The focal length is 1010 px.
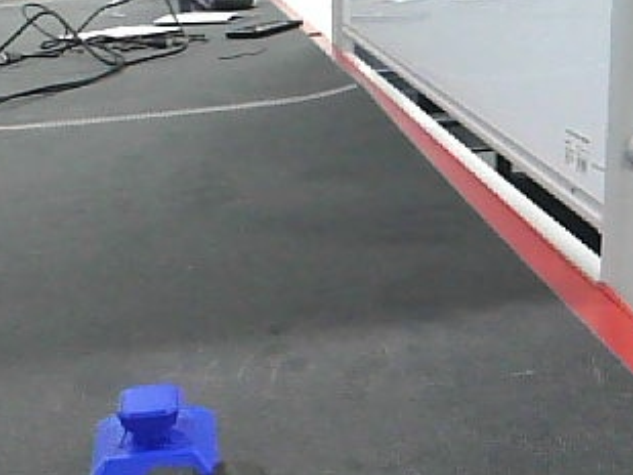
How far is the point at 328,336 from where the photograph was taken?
62.9cm

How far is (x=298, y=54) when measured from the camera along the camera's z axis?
168.7 cm

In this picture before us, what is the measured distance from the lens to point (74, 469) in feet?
1.603

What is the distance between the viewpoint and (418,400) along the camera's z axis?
1.784ft

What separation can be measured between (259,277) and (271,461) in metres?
0.252

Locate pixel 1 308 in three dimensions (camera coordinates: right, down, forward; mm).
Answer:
(-223, 50, 699)

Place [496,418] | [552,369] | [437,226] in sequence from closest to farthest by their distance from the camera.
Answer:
[496,418], [552,369], [437,226]

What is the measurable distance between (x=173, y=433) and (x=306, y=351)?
251 millimetres

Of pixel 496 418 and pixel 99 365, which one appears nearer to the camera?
pixel 496 418

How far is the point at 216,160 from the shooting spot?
1.063 metres

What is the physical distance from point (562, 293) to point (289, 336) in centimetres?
18.0

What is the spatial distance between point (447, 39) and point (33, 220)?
0.485m

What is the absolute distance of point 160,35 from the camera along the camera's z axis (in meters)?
1.999

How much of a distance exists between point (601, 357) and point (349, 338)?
143mm

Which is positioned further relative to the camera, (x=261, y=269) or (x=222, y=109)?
(x=222, y=109)

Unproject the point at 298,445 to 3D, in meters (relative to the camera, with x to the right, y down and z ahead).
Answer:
(-0.009, 0.104, 0.505)

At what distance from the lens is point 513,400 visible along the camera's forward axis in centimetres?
54.0

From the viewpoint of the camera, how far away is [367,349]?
1.992ft

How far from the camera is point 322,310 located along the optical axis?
0.668 meters

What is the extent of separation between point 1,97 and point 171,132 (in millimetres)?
456

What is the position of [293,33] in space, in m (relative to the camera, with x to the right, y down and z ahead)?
(-0.044, -0.383, 1.933)

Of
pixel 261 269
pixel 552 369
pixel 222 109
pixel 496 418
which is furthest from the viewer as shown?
pixel 222 109

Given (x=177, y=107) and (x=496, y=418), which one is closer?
(x=496, y=418)
